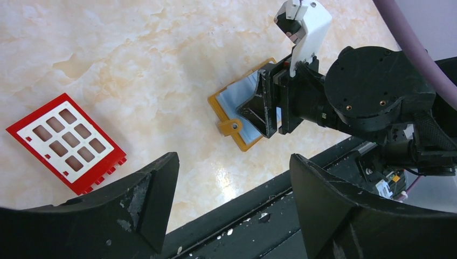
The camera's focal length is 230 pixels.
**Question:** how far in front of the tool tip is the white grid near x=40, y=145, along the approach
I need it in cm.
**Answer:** Close to 5.8 centimetres.

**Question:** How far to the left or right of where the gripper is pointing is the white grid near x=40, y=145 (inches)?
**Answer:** My estimate is 7.7 inches to the left.

